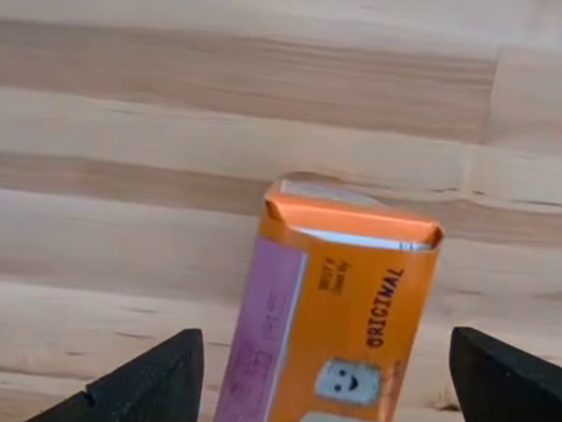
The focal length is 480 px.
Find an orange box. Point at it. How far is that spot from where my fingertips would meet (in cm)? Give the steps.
Where the fingertips would meet: at (333, 347), depth ≈ 10.9 cm
Orange box: at (344, 256), depth ≈ 9.8 cm
Ahead = object depth - fingertip depth = 9.8 - 10.9 = -1.1 cm
Right of the fingertips ≈ 0.1 cm
Down from the fingertips ≈ -2.0 cm
Total distance = sqrt(ahead^2 + right^2 + down^2) = sqrt((-1.1)^2 + 0.1^2 + (-2.0)^2) = 2.3 cm
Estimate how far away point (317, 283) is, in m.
0.099
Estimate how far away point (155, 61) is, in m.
0.206
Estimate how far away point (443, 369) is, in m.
0.242
